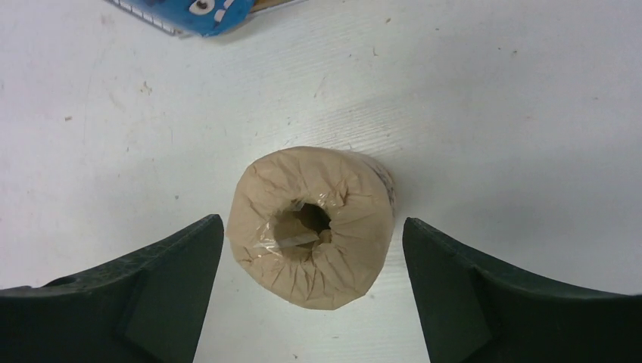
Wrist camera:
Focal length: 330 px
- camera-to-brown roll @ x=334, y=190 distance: 7 inches.
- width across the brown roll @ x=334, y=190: 4 inches.
